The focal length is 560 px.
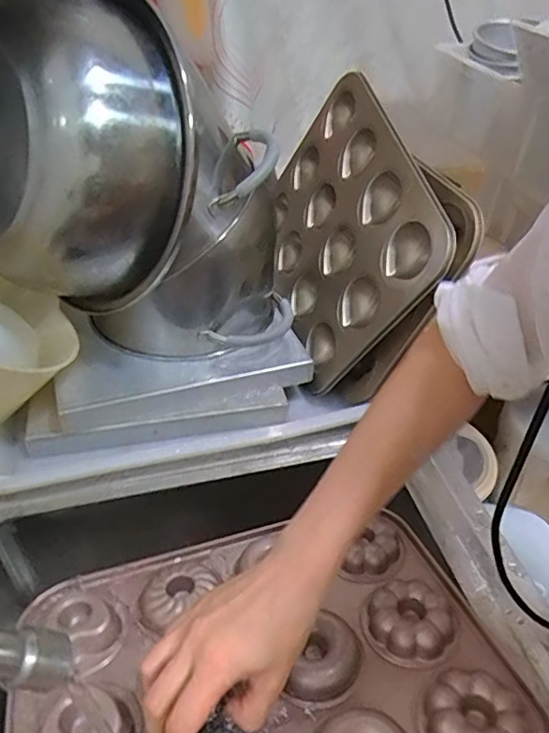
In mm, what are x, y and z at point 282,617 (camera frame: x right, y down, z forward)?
(5, 154, 345)

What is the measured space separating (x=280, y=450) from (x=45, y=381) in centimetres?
25.8

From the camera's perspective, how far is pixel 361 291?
2.070 ft

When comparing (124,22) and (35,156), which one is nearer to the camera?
(35,156)

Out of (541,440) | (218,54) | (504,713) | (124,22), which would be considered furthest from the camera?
(541,440)

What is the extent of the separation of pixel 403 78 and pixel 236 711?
3.583 feet

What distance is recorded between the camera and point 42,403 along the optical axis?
23.42 inches

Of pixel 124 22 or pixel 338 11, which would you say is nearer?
pixel 124 22

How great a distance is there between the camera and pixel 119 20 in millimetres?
501

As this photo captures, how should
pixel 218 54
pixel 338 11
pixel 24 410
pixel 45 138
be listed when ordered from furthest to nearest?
1. pixel 338 11
2. pixel 218 54
3. pixel 24 410
4. pixel 45 138

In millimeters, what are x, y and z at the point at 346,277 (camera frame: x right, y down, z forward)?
(83, -102, 647)

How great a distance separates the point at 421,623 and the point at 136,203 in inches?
16.85

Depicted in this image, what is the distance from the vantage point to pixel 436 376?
0.408 m

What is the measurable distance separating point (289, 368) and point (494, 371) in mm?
286

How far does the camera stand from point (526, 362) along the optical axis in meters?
0.389

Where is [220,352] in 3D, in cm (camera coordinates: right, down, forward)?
(-6.3, -1.6, 65.2)

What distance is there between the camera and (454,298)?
1.355 feet

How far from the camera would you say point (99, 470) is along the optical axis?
573mm

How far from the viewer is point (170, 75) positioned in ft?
1.601

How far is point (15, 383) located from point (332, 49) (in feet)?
2.781

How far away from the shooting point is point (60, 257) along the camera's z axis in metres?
0.515

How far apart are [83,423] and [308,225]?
37.9 cm
